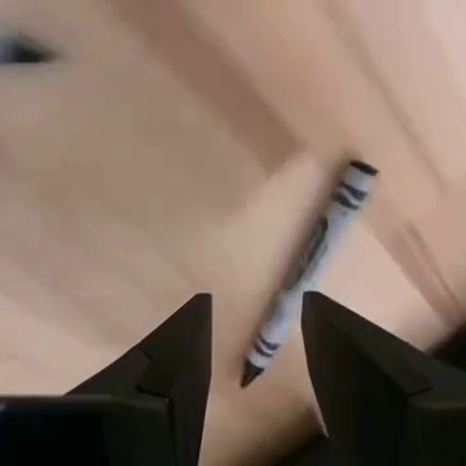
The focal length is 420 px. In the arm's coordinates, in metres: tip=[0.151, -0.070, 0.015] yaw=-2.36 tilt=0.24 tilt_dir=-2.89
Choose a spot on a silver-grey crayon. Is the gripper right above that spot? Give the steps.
Silver-grey crayon: pixel (310, 269)
Going straight down, the gripper lands at: (238, 255)
Error right in the picture ≈ 0.026 m
Error up in the picture ≈ -0.009 m
Picture right, in the arm's axes = (cos(yaw), sin(yaw)) = (cos(-2.36), sin(-2.36)) = (-0.710, -0.704)
Picture up, in the arm's axes = (-sin(yaw), cos(yaw)) = (0.704, -0.710)
Move = error right × picture right + error up × picture up = 0.026 × (-0.710, -0.704) + (-0.009) × (0.704, -0.710) = (-0.025, -0.012) m
Target = tip + move = (0.151, -0.070) + (-0.025, -0.012) = (0.126, -0.082) m
Length of the move = √((-0.025)² + (-0.012)²) = 0.028 m
Lined up (within 0.02 m)? 0.028 ≥ 0.02, so no
